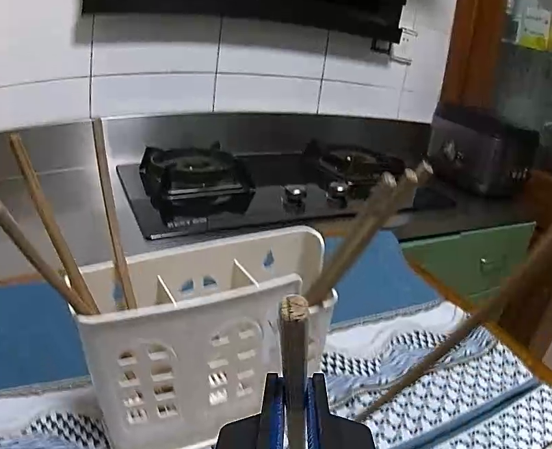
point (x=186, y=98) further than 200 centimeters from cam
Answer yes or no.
No.
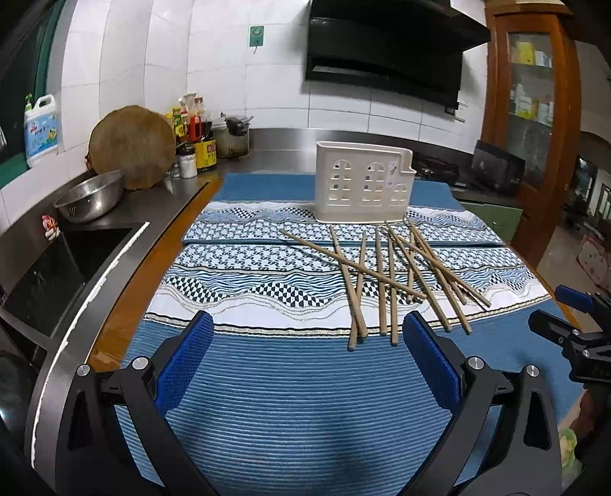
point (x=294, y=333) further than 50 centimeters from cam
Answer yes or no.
No.
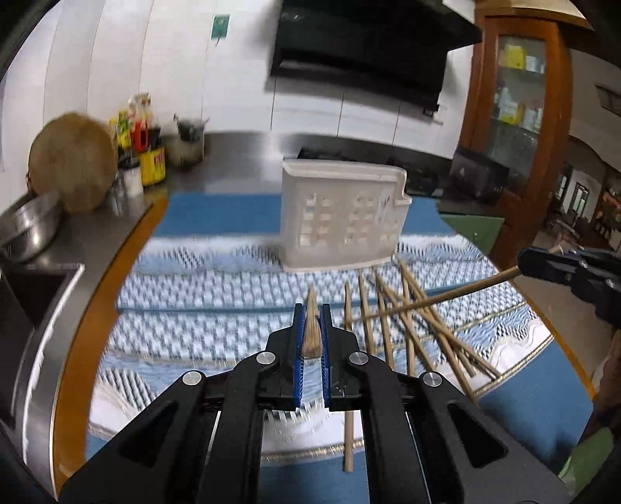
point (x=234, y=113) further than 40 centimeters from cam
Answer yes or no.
Yes.
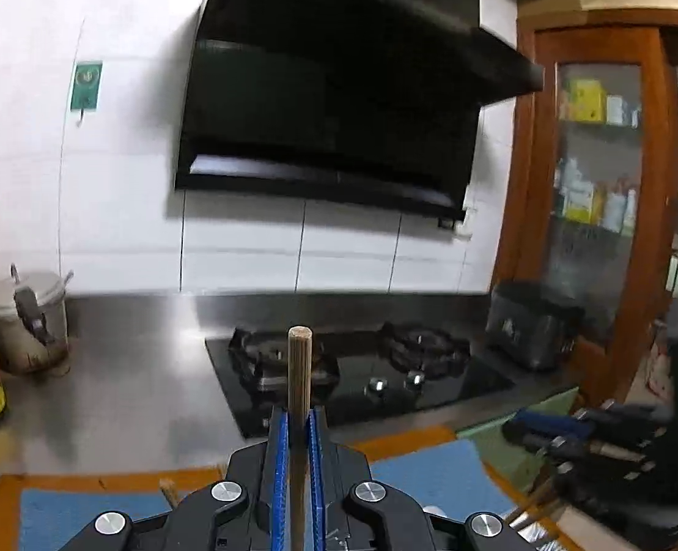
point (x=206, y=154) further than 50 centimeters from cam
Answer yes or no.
Yes.
